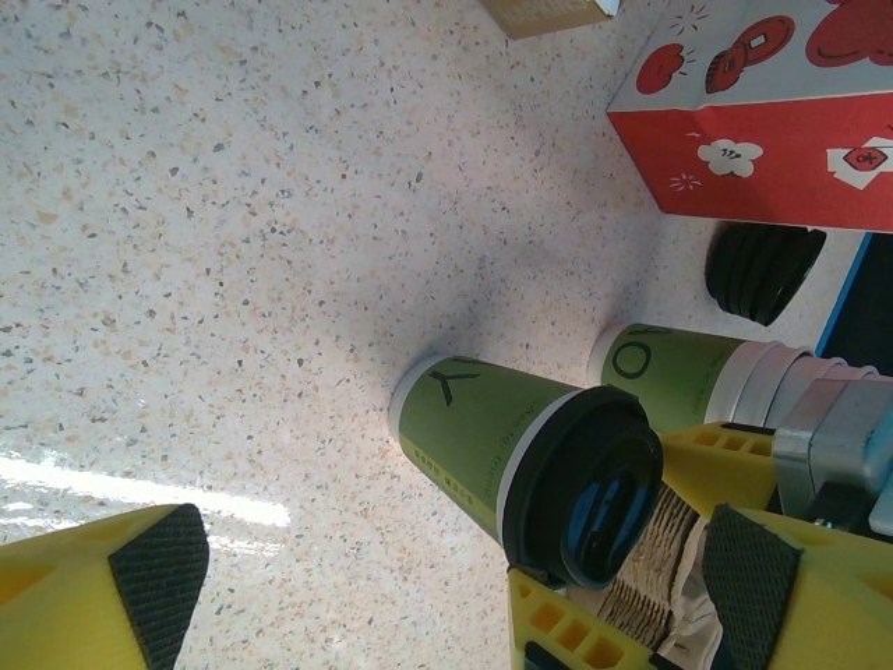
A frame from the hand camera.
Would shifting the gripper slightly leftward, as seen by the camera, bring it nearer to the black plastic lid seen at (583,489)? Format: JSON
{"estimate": "no"}
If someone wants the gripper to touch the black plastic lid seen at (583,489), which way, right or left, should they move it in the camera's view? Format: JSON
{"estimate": "right"}
